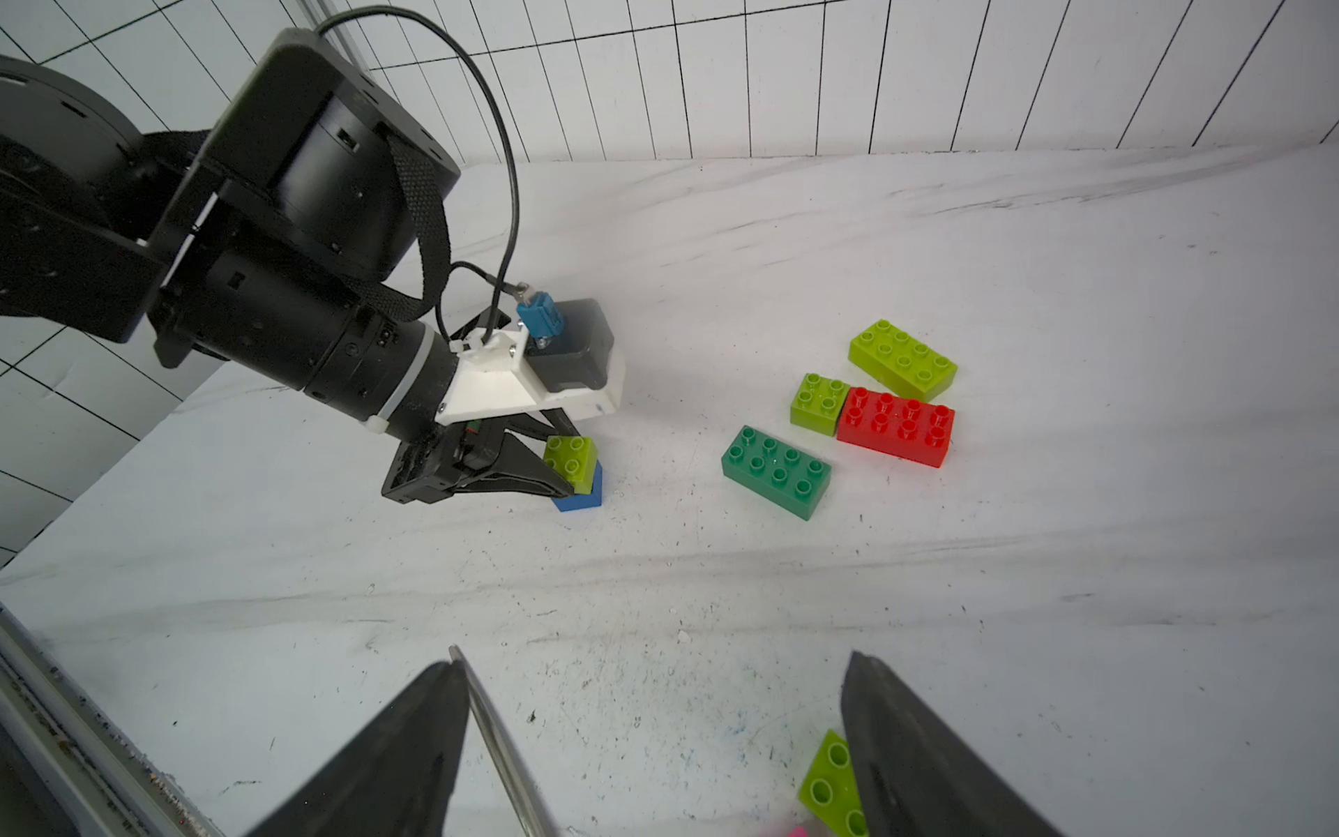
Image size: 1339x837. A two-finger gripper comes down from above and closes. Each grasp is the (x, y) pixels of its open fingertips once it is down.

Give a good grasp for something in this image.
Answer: [[752, 515], [796, 437]]

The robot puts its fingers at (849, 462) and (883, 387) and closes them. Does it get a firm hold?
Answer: Yes

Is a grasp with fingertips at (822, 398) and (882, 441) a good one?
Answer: No

